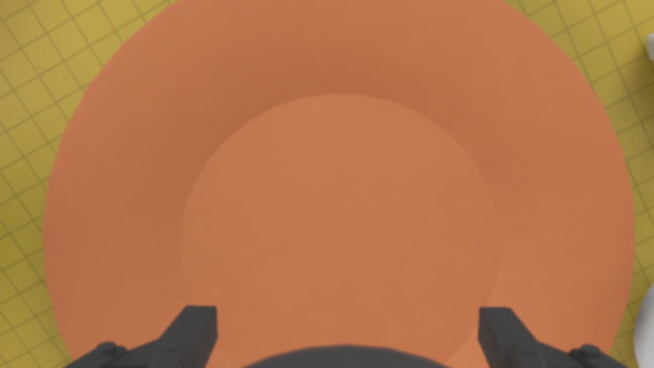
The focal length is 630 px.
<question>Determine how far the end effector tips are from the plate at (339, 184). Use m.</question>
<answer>approx. 0.062 meters</answer>
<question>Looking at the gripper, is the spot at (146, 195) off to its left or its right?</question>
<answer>left</answer>
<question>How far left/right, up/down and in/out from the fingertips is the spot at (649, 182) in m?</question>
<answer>0.112 meters to the right, then 0.028 meters up, then 0.061 meters forward</answer>
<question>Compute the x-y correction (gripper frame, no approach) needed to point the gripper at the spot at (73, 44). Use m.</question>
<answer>0.096 meters to the left, then 0.078 meters up</answer>
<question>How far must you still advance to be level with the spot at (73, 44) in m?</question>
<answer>approx. 0.057 meters</answer>
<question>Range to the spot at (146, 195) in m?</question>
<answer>approx. 0.224 meters</answer>
